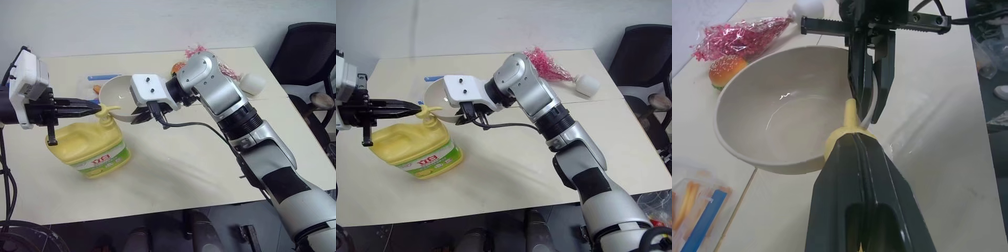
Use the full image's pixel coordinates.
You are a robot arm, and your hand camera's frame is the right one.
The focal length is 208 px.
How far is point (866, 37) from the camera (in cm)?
17.2
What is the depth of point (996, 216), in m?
0.281
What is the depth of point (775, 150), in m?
0.185
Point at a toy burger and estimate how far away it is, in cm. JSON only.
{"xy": [727, 69], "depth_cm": 44.4}
